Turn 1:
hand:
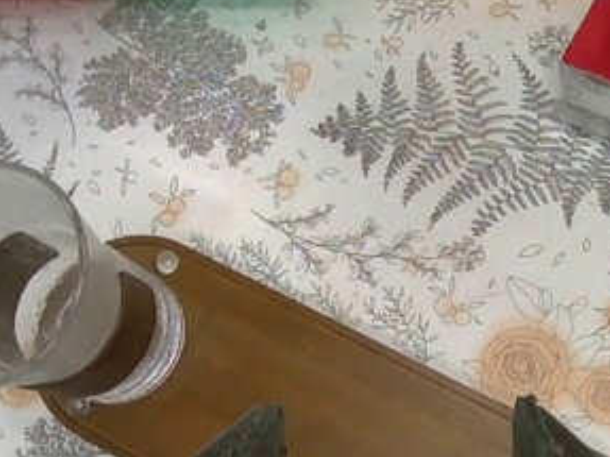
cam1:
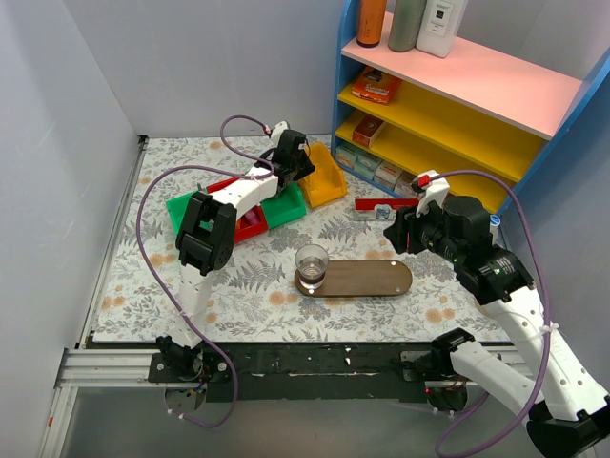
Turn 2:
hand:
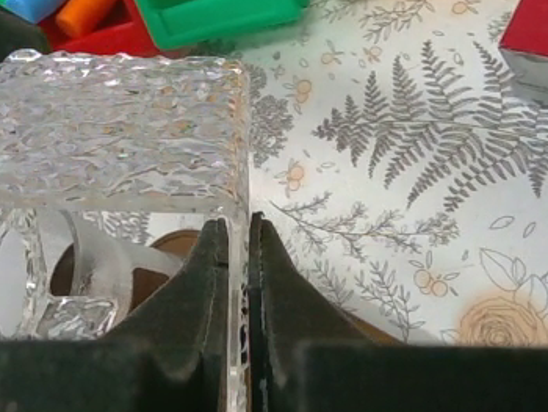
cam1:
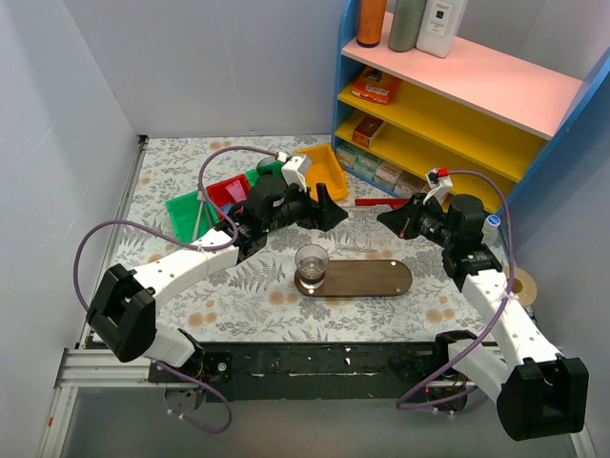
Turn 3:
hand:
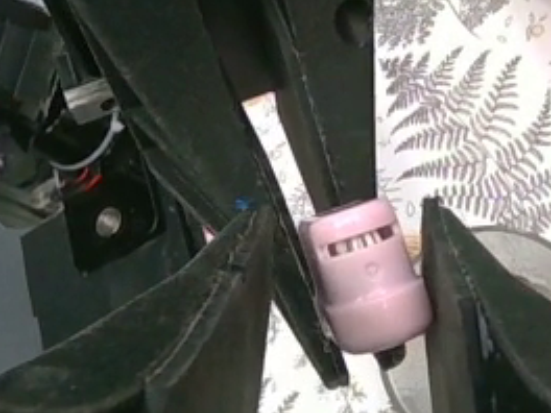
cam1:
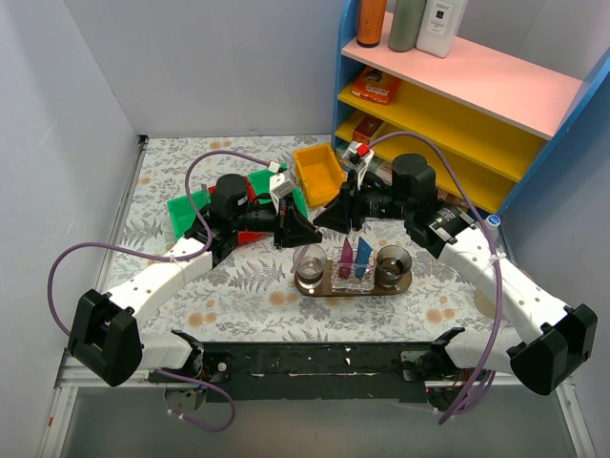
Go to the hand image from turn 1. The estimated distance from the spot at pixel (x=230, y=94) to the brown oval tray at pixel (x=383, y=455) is 21 centimeters.
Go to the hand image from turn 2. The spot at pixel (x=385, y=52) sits 38 centimeters from the camera.
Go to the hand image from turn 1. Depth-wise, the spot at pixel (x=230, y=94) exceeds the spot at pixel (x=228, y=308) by 7 centimeters.
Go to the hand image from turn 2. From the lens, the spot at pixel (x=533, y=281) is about 30 centimeters away.
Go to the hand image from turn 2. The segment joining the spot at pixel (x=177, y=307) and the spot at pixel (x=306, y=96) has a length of 32 centimeters.
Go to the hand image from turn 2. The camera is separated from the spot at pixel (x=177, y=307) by 9 centimeters.
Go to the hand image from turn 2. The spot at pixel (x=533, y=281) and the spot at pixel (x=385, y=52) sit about 16 centimeters from each other.
